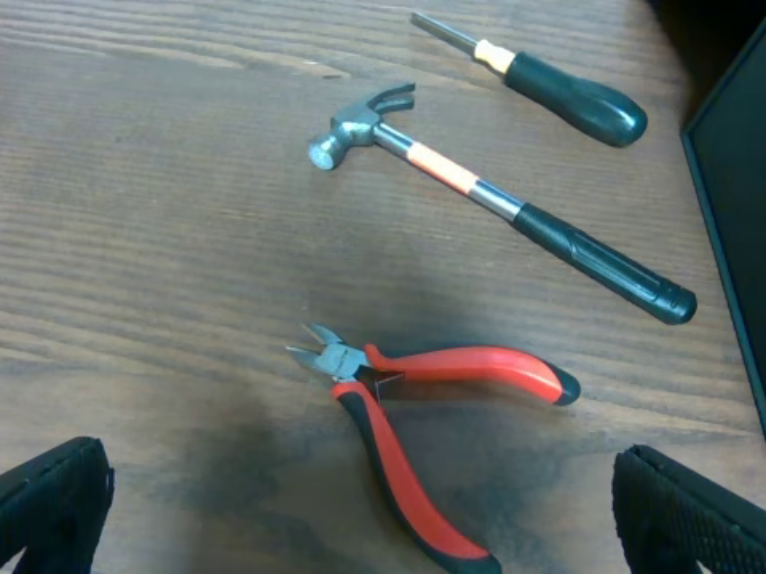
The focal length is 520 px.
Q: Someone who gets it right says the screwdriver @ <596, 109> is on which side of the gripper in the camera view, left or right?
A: Right.
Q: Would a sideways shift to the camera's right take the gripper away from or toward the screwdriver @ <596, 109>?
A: Toward.
